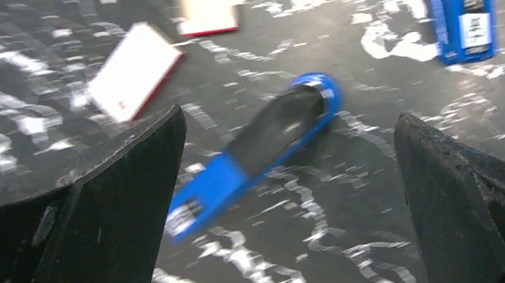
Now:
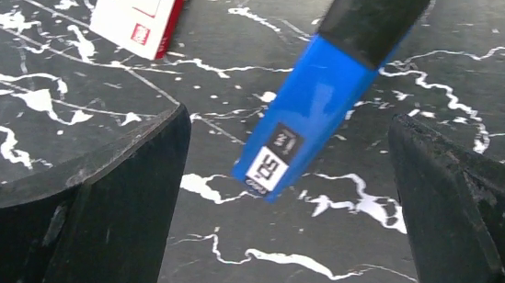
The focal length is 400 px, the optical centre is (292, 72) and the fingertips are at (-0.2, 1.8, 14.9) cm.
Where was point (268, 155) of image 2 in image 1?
[185, 210]
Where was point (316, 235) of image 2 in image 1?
[199, 270]
